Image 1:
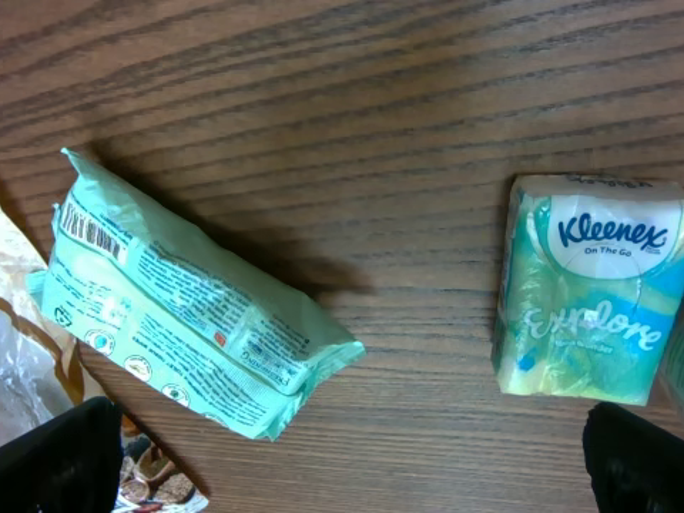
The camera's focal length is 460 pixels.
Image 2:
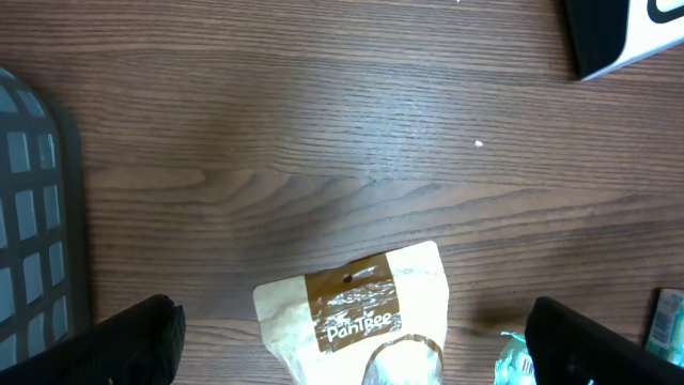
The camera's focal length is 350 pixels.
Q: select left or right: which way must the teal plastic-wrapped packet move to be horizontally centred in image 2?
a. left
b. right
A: a
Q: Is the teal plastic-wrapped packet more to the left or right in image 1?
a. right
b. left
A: b
